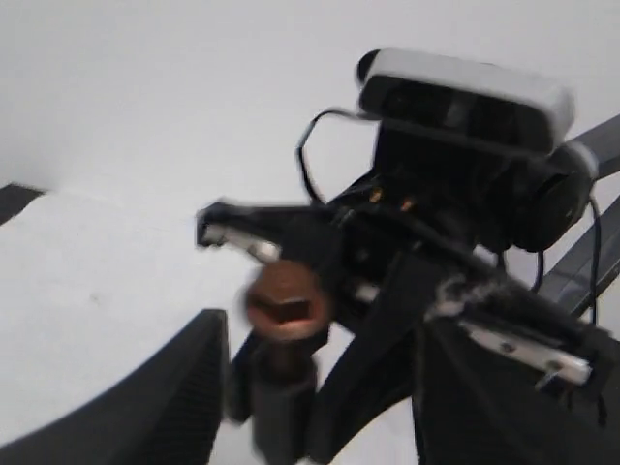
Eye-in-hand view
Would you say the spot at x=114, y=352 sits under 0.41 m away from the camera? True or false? False
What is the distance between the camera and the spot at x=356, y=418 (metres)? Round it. The camera is 0.12 m from the spot at x=356, y=418.
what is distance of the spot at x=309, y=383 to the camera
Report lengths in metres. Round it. That's 0.12 m.
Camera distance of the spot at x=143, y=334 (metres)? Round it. Its depth is about 0.55 m.
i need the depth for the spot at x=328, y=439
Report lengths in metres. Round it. Roughly 0.12 m from the viewpoint.
